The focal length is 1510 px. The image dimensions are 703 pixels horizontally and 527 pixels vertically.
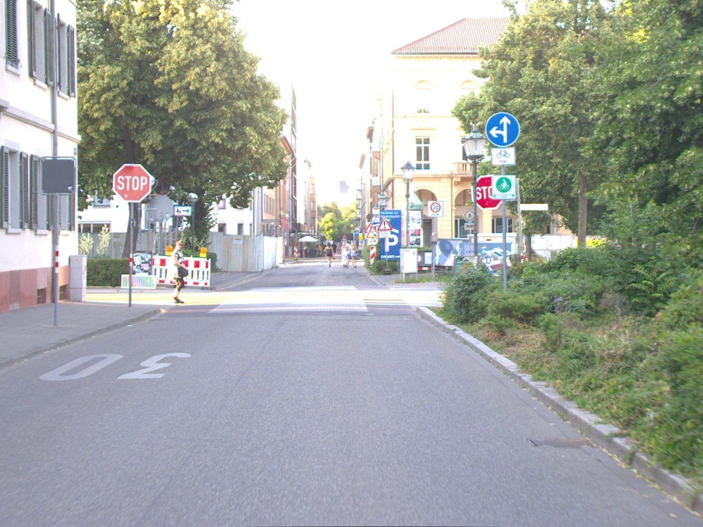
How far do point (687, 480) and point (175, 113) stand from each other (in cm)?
4600

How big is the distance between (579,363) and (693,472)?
5.56 m

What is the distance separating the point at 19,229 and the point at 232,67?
22313 mm

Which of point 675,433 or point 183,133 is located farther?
point 183,133

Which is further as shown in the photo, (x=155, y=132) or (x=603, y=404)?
(x=155, y=132)

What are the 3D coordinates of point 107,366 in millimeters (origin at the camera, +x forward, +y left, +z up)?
(19633, 3172, -1324)

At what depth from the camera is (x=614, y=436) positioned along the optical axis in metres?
11.8

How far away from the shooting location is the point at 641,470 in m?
10.5

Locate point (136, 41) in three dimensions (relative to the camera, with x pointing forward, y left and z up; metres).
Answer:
(52.78, 7.54, 7.73)

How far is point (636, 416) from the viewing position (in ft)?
38.4

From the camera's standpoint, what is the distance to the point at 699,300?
19.5 metres

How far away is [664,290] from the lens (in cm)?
2165

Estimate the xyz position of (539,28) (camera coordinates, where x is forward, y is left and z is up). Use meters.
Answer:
(65.15, -8.14, 10.13)

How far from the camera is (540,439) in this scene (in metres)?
12.3

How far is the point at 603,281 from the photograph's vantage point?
1045 inches

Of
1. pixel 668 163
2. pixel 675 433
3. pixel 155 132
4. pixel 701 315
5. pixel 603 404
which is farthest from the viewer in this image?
pixel 155 132

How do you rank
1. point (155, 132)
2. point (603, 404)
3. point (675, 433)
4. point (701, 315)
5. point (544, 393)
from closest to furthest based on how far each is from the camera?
point (675, 433)
point (603, 404)
point (544, 393)
point (701, 315)
point (155, 132)

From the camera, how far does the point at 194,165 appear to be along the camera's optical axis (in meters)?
54.8

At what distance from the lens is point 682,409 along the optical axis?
1013 cm

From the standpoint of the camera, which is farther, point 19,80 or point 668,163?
point 19,80

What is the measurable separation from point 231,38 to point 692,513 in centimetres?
4493

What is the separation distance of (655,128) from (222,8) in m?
30.7

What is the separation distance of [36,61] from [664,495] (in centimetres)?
2510
